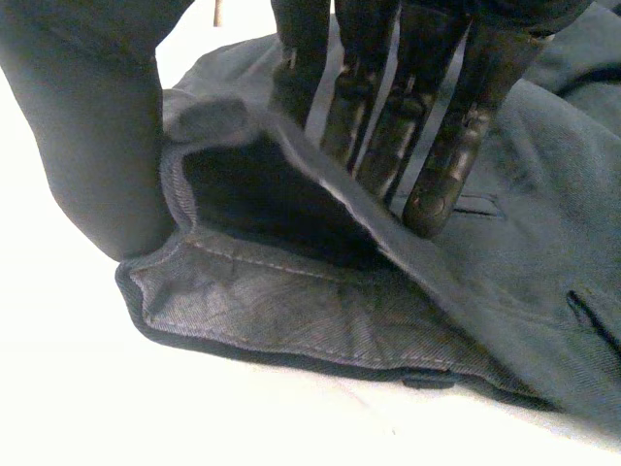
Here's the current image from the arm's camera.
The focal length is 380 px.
Q1. From where this photo was taken, how far away is pixel column 262, row 28, in mm? A rough figure will do. Tell me briefly.
A1. Estimated at 748 millimetres.

Q2. I want to know how far pixel column 222, row 19 is from the camera. Measure in mm. A rough figure will do. Tell me briefly.
A2. Close to 796 millimetres.

Q3. Estimate the real-world distance between pixel column 262, row 28 and pixel column 222, row 19. Measure in mm. A rough figure will do. Tell me briefly.
A3. About 111 millimetres apart.

